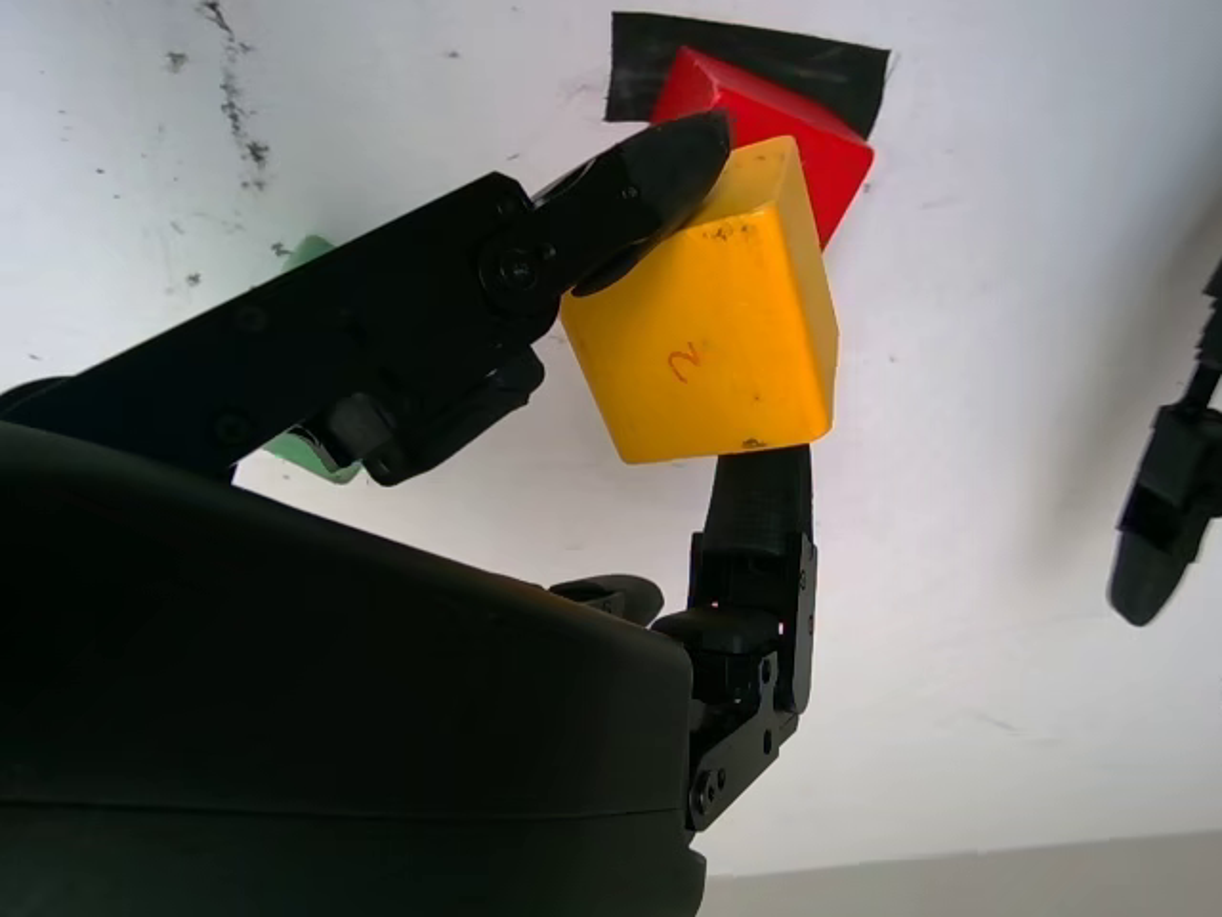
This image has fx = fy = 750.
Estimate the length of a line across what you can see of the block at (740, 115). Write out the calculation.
Real size ≈ 6.4 cm
Endpoints: (673, 66), (853, 198)
Apparent size = √((853 - 673)² + (198 - 66)²) = 223 px
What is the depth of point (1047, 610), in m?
0.428
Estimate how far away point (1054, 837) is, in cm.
65.5
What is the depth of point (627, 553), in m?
0.349
